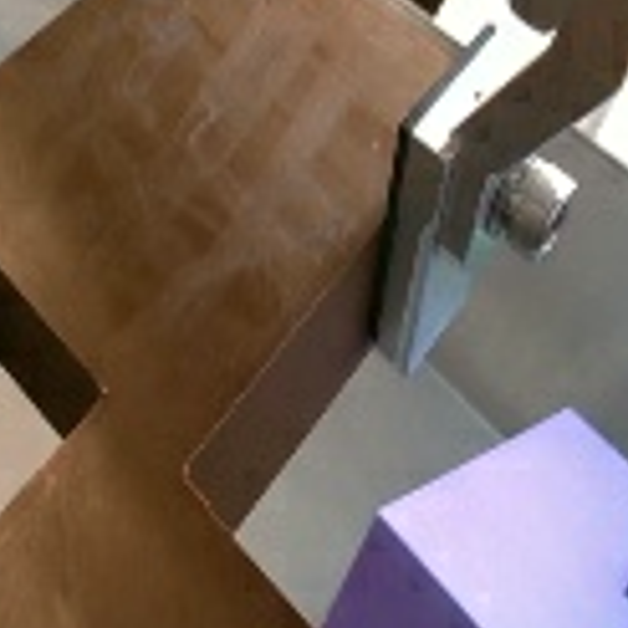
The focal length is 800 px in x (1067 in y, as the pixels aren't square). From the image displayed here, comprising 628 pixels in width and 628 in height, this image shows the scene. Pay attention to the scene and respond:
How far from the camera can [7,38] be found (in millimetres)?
397

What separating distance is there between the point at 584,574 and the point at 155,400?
0.795 ft

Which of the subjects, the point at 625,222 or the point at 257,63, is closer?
the point at 257,63

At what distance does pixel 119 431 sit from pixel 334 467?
292mm

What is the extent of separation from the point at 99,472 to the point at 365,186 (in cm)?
4.8

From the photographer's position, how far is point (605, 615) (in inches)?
11.08

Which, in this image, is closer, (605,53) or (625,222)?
(605,53)

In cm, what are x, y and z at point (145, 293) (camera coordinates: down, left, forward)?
(-0.2, 2.2, 10.2)

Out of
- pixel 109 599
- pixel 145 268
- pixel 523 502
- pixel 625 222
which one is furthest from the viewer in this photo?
pixel 625 222

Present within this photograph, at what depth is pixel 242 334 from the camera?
101 millimetres

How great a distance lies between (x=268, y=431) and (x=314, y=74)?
0.042m

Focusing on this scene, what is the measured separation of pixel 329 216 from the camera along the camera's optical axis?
0.111 m

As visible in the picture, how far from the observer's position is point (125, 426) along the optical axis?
0.305ft

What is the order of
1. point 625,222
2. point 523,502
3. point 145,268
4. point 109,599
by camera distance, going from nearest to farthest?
1. point 109,599
2. point 145,268
3. point 523,502
4. point 625,222

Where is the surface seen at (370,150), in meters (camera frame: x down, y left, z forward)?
(-0.018, -0.008, 0.117)

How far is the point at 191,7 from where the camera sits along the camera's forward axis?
5.05 inches

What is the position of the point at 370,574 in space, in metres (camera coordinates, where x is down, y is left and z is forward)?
(0.060, -0.017, 0.248)

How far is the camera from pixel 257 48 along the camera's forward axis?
125 millimetres

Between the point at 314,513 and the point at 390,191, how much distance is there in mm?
239

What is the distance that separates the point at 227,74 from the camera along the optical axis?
122mm

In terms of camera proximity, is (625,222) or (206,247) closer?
(206,247)

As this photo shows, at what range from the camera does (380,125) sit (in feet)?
0.393
